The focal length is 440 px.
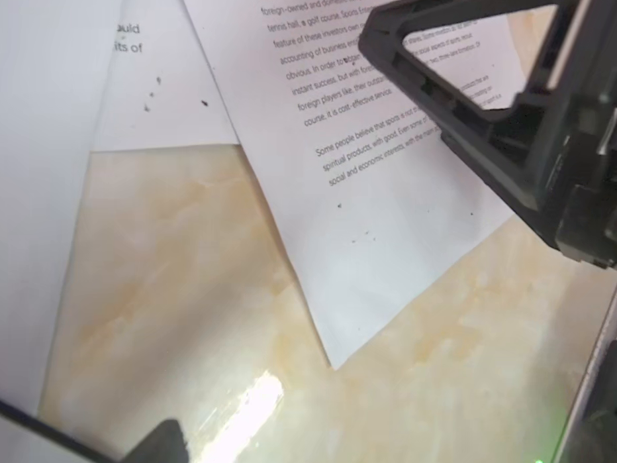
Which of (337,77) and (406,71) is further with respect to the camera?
(337,77)

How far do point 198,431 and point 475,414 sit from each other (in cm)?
14.1

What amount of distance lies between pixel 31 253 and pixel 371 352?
12.8cm

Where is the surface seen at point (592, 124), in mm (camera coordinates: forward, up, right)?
(93, 23, 66)

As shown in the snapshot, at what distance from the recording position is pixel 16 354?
0.453 ft

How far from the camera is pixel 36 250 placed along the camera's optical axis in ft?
0.464

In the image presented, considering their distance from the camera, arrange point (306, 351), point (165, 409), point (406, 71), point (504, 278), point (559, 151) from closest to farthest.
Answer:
1. point (559, 151)
2. point (406, 71)
3. point (165, 409)
4. point (306, 351)
5. point (504, 278)

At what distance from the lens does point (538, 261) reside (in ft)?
0.874

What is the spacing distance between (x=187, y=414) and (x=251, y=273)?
1.86 inches

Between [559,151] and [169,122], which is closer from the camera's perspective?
[559,151]

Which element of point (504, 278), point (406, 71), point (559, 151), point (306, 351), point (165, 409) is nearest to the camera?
point (559, 151)

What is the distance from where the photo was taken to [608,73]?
8.6cm

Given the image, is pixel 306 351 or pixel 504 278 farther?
pixel 504 278

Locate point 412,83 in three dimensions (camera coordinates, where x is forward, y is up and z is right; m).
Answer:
(0.130, 0.042, 0.032)

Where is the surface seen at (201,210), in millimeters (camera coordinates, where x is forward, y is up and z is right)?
(166, 8, -37)

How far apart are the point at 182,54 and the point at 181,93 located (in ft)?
0.046

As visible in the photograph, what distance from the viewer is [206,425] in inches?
6.34

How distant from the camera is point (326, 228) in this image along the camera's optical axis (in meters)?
0.191

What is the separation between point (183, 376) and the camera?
6.24 inches

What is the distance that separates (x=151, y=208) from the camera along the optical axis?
15.8 centimetres

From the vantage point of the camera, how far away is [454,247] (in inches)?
9.00

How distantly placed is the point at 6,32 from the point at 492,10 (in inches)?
5.62

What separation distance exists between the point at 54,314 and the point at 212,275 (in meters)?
0.046
